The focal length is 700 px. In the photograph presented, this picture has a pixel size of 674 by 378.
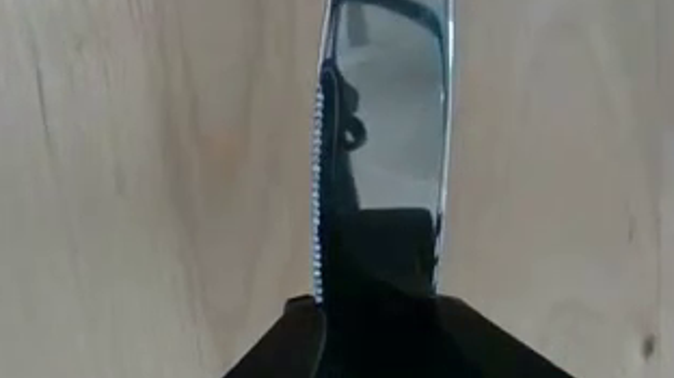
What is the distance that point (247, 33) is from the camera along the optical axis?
12.6 centimetres

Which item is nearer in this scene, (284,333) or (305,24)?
(284,333)

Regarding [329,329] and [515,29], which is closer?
[329,329]

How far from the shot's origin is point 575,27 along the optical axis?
13.3 cm

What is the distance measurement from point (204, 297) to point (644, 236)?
0.088 meters

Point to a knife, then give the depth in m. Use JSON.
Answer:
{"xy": [387, 117], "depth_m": 0.088}

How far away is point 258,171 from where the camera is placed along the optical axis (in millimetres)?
131

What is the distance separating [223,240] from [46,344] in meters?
0.041

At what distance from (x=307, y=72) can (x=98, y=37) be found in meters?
0.038

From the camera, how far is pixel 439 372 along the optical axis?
0.278 feet

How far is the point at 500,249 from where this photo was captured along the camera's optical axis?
140 mm

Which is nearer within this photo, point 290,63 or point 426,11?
point 426,11

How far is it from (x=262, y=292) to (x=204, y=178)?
0.083 ft

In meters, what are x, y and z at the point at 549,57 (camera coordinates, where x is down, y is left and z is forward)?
(-0.024, -0.039, 0.134)

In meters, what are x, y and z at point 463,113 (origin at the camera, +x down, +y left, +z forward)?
(-0.014, -0.023, 0.134)

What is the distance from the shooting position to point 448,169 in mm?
135

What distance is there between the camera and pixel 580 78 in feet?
0.443

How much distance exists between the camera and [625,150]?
0.139 metres
